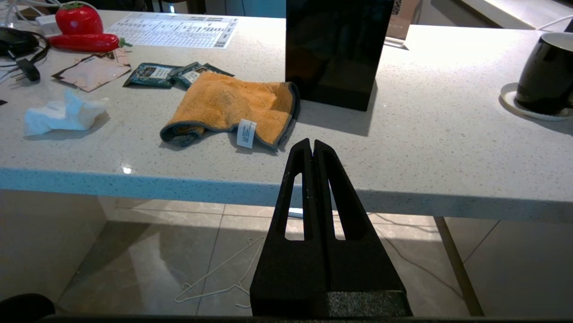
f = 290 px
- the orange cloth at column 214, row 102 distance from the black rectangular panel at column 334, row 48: 18 cm.
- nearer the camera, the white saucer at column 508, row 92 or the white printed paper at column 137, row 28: The white saucer.
